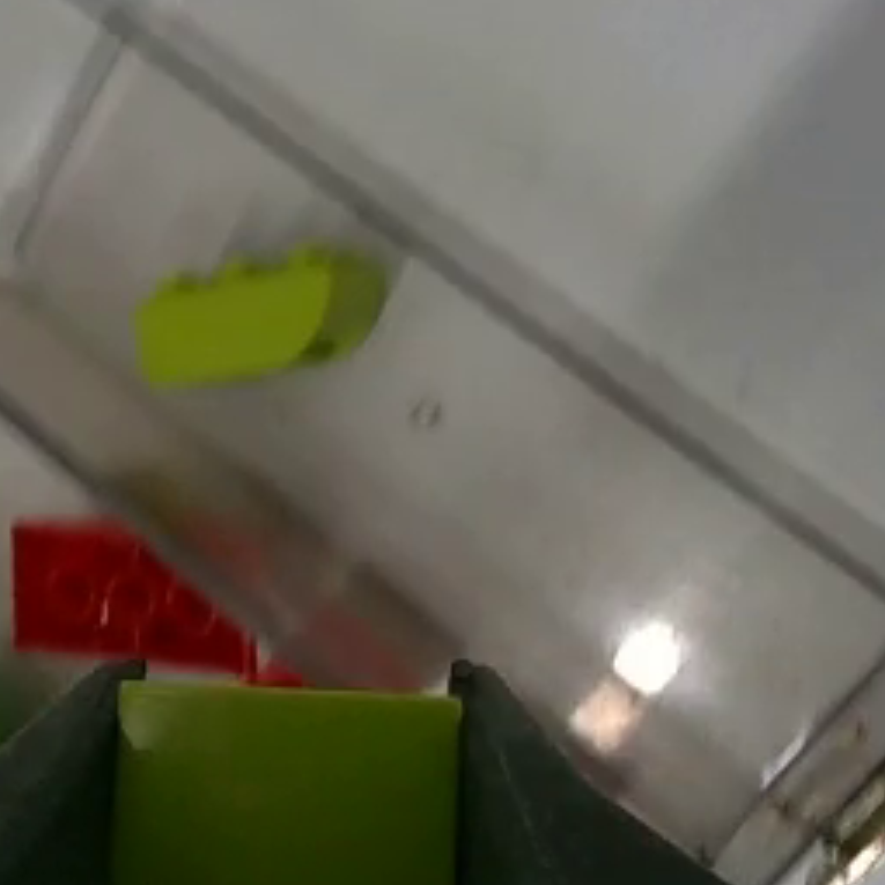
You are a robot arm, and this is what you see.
(1) On the horizontal interval spanning the centers of the yellow-green lego at pixel (234, 324) and the red lego at pixel (95, 595), which end, left or right, is the yellow-green lego at pixel (234, 324) at?
Solution: right
(2) Which side of the yellow-green lego at pixel (234, 324), right or left from the camera's view, is nearer to the red lego at pixel (95, 595) for a hand to reach in?
Solution: left
